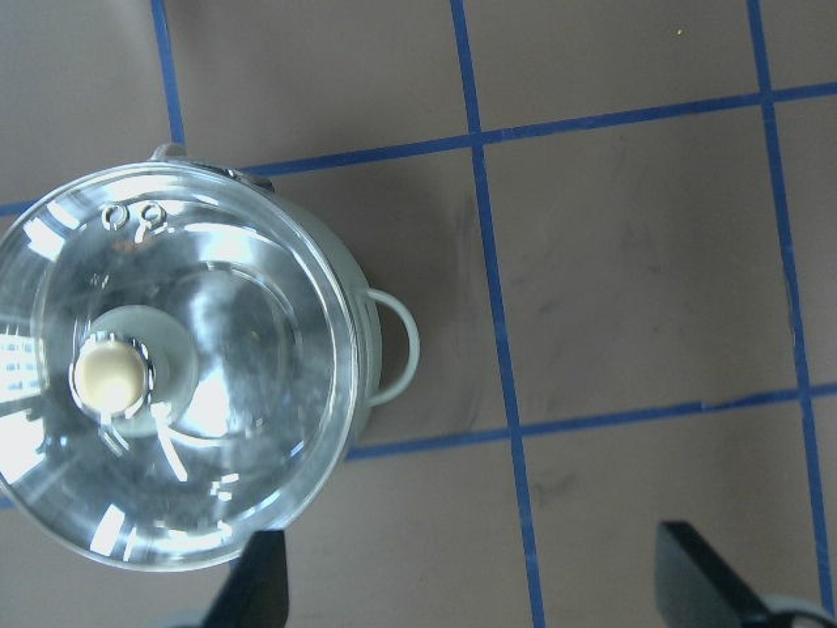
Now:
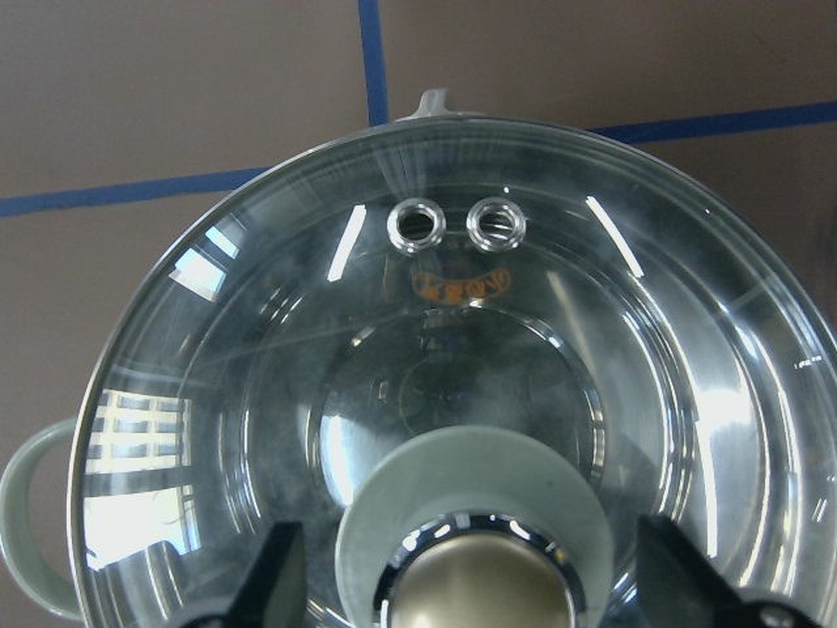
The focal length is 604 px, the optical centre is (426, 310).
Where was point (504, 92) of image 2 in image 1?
[255, 138]
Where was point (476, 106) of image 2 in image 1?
[239, 147]
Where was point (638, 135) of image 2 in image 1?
[340, 162]
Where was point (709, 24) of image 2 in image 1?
[380, 92]
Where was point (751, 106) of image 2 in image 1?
[408, 142]
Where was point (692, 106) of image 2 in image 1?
[372, 143]
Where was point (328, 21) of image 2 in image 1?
[146, 98]
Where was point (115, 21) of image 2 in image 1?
[15, 102]
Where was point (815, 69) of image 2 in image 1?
[447, 118]
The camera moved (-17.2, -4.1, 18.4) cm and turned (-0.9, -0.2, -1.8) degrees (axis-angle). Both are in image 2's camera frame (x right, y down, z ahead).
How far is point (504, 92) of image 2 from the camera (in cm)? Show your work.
In image 1: (255, 138)
Lens distortion: small
Corrected for the turn = (255, 138) rotated by (0.9, 0.2, 1.8) degrees = (262, 123)
Parallax in x = 262 - 504 = -242 px
Pixels from centre = 262 - 426 = -164 px
Depth = (focal length * move right - pixels from centre * move ahead) / parallax = (604 * (-17.2) - (-164) * 18.4) / (-242) = (-10388.8 - (-3017.6)) / (-242) = -7371.2 / (-242) = 30.5 cm
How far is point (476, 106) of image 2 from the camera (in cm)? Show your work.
In image 1: (239, 147)
Lens distortion: small
Corrected for the turn = (239, 147) rotated by (0.9, 0.2, 1.8) degrees = (246, 131)
Parallax in x = 246 - 476 = -230 px
Pixels from centre = 246 - 426 = -180 px
Depth = (focal length * move right - pixels from centre * move ahead) / parallax = (604 * (-17.2) - (-180) * 18.4) / (-230) = (-10388.8 - (-3312)) / (-230) = -7076.8 / (-230) = 30.8 cm
